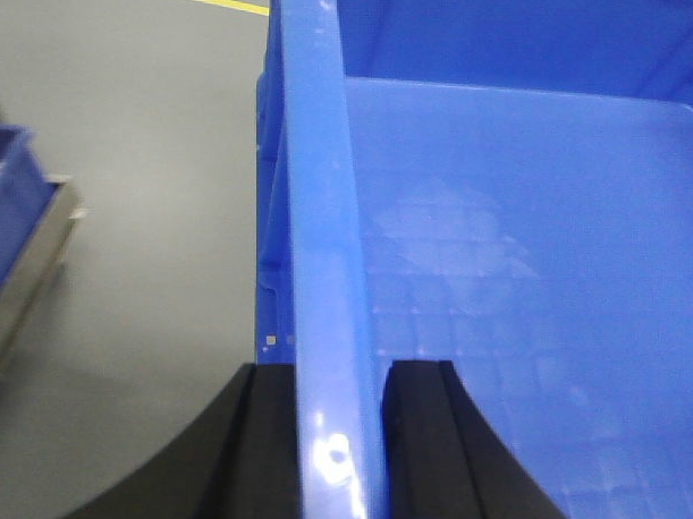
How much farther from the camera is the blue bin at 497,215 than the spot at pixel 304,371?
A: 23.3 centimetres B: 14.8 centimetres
A
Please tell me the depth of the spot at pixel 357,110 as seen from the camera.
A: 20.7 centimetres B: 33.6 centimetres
B
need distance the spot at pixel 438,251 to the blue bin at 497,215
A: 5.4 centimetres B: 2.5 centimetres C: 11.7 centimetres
A
